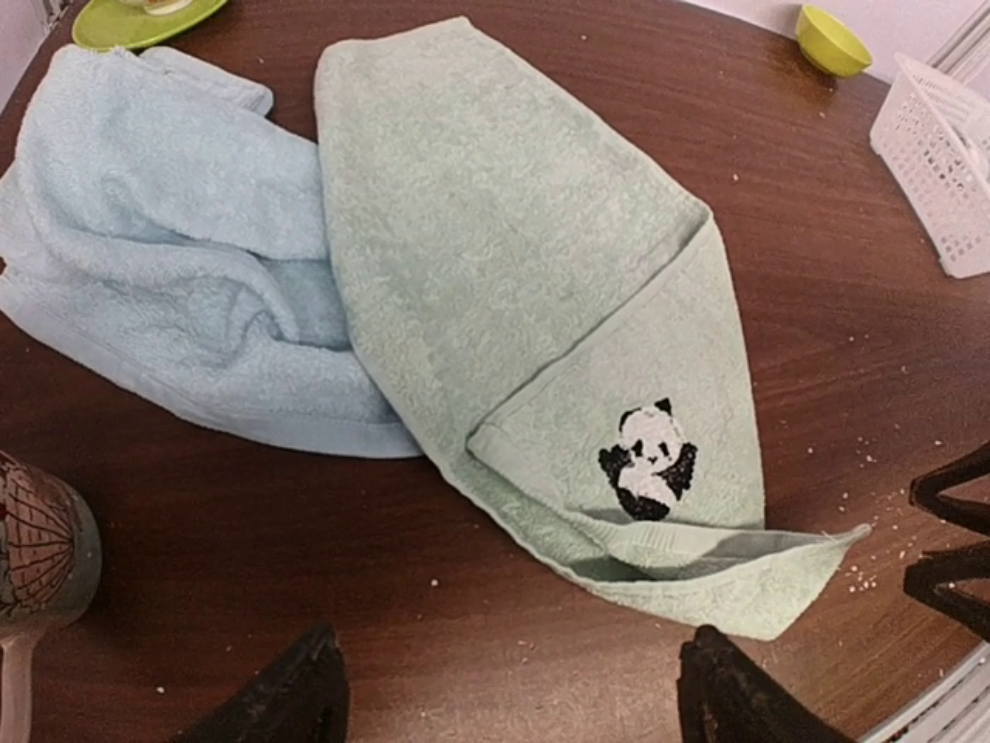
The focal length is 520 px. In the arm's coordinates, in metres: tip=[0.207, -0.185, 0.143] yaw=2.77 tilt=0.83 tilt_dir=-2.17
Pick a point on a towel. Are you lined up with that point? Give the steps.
Towel: pixel (534, 282)
Where the gripper would land, going straight down: (440, 613)
Offset right in the picture ≈ 0.041 m
Offset up in the picture ≈ 0.170 m
Picture right, in the arm's axes = (cos(yaw), sin(yaw)) = (cos(2.77), sin(2.77)) = (-0.932, 0.363)
Picture up, in the arm's axes = (-sin(yaw), cos(yaw)) = (-0.363, -0.932)
Move = offset right · picture right + offset up · picture up = 0.041 · (-0.932, 0.363) + 0.170 · (-0.363, -0.932) = (-0.100, -0.144) m
Goal = tip + move = (0.207, -0.185) + (-0.100, -0.144) = (0.107, -0.329) m
Distance to move = √((-0.100)² + (-0.144)²) = 0.175 m
Lined up (within 0.02 m)? 0.175 ≥ 0.02, so no
